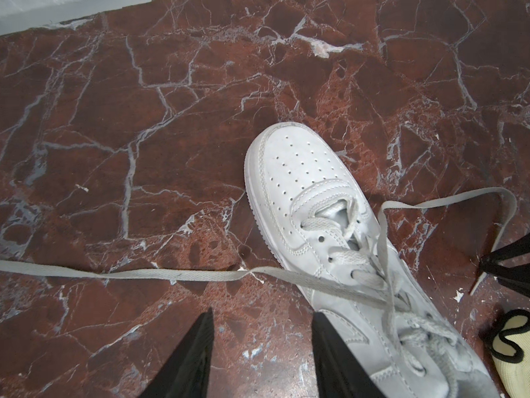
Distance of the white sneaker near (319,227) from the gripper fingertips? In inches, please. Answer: 2.9
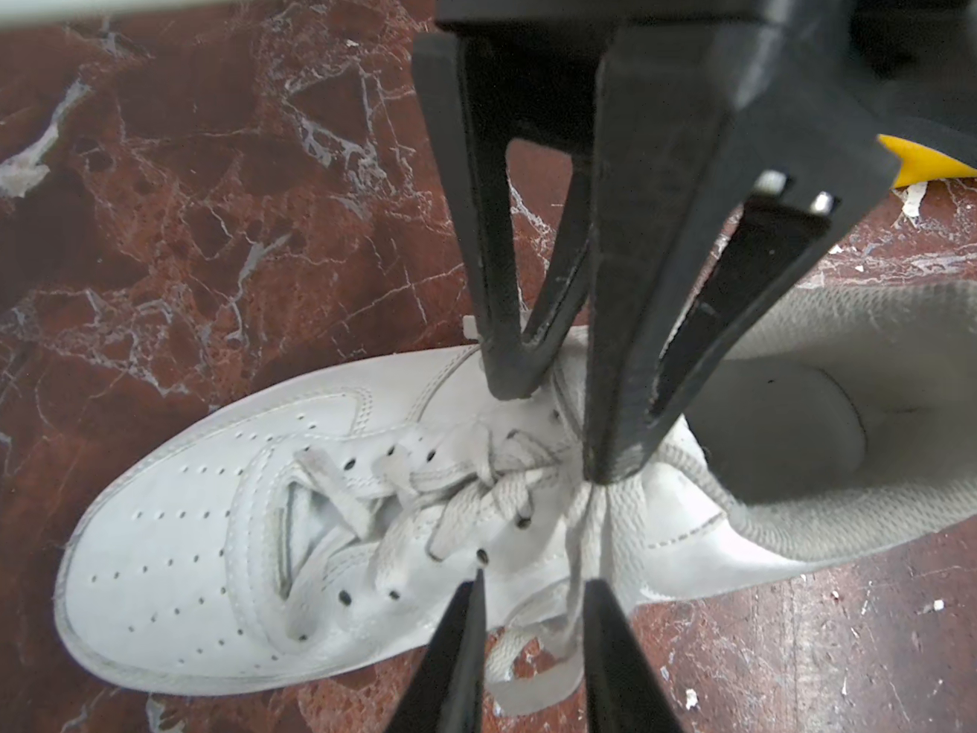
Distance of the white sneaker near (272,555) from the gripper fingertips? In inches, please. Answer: 3.2
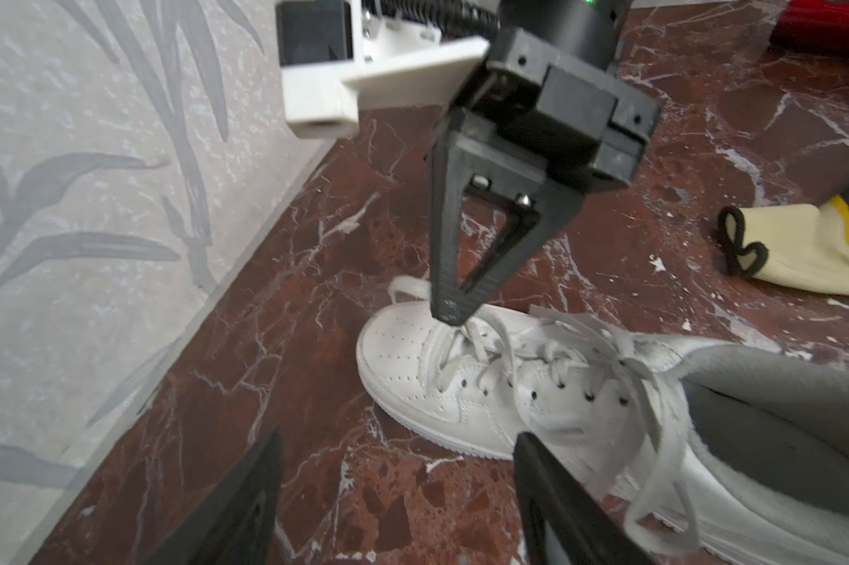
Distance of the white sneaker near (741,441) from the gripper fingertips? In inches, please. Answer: 8.0
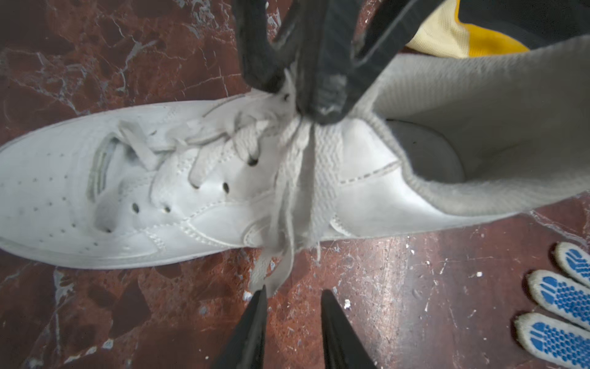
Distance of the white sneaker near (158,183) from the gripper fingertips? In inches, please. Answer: 2.9
